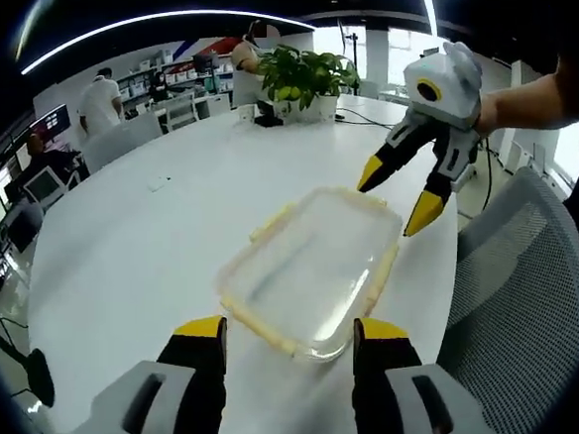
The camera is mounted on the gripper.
Okay, how far behind the point at <453, 241> does the point at <168, 187> sit?
15.5 centimeters

Estimate the distance between the camera and the point at <168, 105>.
236.3 centimeters

Which of these two is further from the camera: the point at <410, 361>, the point at <318, 73>?
The point at <318, 73>

Which of these two is further from the camera: the point at <403, 62>, the point at <285, 51>?
The point at <403, 62>

Roughly how far is the point at <453, 241> from the point at <168, 187> in the actual scene?
57.0 centimeters

The point at <318, 73> from the point at <168, 105>, distance?
279.8 centimeters

